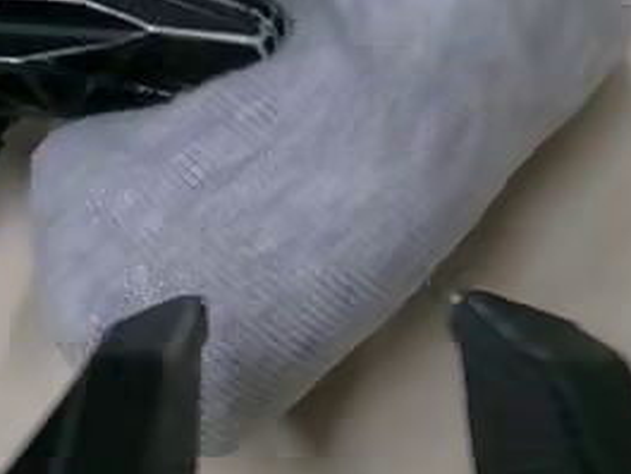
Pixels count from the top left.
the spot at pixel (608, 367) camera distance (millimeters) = 76
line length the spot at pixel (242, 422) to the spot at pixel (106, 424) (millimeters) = 51
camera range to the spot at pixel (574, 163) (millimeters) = 137
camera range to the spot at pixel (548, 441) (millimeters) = 73
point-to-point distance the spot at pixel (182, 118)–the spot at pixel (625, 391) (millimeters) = 85
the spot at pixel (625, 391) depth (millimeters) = 73
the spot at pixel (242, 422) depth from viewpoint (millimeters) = 121
